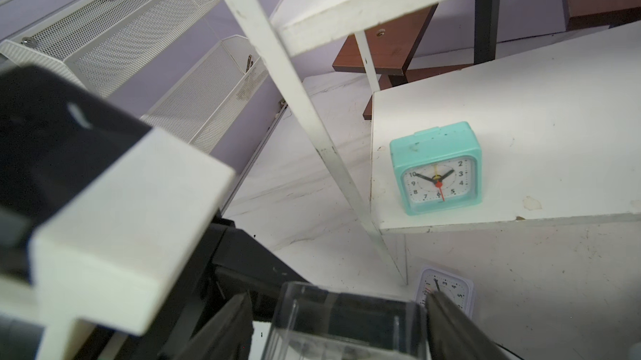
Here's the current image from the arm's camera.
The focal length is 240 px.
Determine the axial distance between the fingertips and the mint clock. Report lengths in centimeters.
9.1 cm
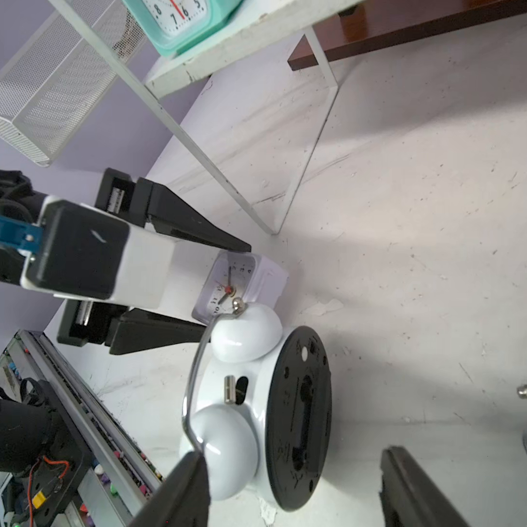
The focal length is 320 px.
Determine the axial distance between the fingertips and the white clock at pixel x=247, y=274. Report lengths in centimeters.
15.9 cm
